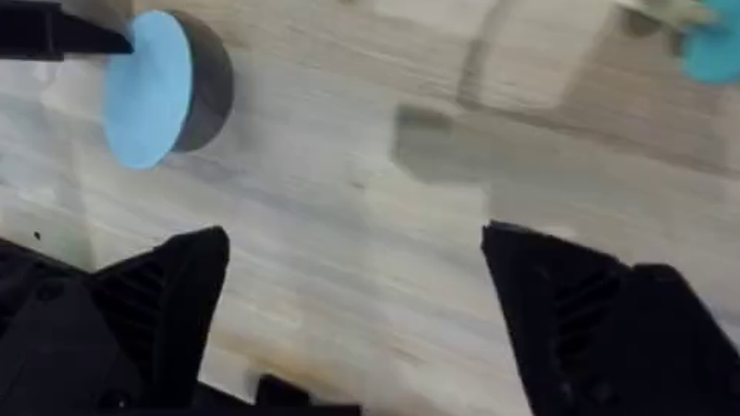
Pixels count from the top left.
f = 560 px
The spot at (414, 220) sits 0.399 m from the camera.
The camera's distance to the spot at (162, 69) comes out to 0.392 m.
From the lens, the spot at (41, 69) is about 0.454 m away.
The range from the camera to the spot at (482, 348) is 0.417 m.
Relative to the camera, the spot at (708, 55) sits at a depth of 0.259 m.
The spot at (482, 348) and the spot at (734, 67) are 0.254 m apart.
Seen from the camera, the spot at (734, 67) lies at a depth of 0.234 m.
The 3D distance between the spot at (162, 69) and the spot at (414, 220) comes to 0.210 m.
